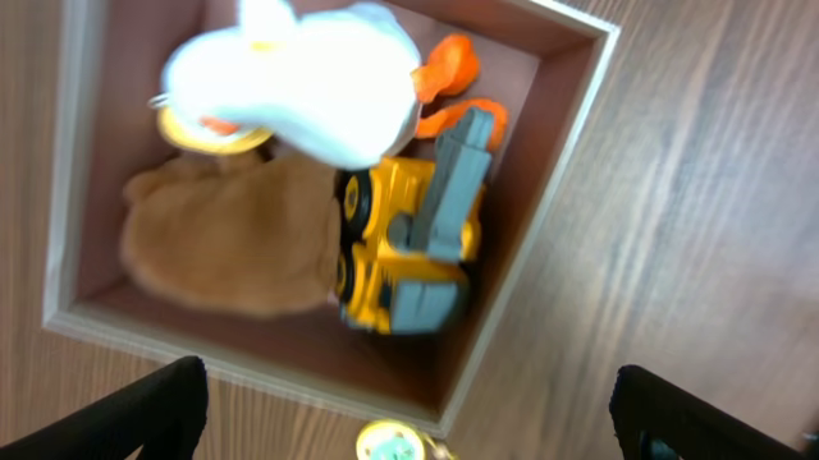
### Which way must the brown plush seen at 232,231 move to reach the toy truck seen at 411,199, left or right?
Right

### From the camera's perspective, does the duck seen at 316,78 sit right or left of the hand?
Left

### Would the gripper's fingertips pass the toy truck seen at 411,199 on a forward move of 5 cm? Write 1 for yes and 0 for no.
0

### In the image, which vertical direction moves the gripper toward the duck seen at 316,78?
Up

### Assess: does a 6 cm forward motion of the gripper take the fingertips past the brown plush seen at 232,231? Write 1 for yes and 0 for no.
0

